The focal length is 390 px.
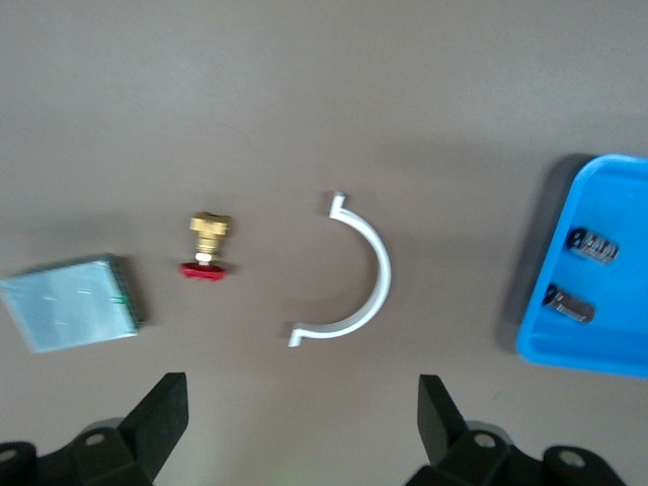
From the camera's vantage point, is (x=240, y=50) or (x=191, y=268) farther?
(x=191, y=268)

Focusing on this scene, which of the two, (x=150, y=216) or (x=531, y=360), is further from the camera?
(x=531, y=360)

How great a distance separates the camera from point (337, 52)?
1.328ft

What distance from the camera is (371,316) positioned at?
1.567 feet

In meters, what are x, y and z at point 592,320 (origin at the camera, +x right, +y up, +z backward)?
(0.347, -0.096, -0.508)

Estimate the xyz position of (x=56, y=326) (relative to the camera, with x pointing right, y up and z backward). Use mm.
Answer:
(-322, -94, -462)

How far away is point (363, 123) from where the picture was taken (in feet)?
1.405

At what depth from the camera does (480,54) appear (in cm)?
40.7

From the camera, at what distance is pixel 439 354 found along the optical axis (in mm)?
525

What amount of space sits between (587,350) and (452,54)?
41.2 centimetres

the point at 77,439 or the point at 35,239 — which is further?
the point at 35,239

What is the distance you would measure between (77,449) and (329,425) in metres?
0.507

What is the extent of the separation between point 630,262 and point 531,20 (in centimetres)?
31.4

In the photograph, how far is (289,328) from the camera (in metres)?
0.509

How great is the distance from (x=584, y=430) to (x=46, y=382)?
2.520 ft

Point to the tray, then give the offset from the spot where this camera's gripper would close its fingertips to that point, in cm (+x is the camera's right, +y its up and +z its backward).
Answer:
(618, 203), offset (35.2, 11.4, -29.3)

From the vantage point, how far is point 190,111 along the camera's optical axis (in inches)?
16.61

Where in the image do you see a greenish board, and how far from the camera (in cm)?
[71, 305], 45.4 cm

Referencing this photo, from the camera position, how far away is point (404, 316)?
0.506 m
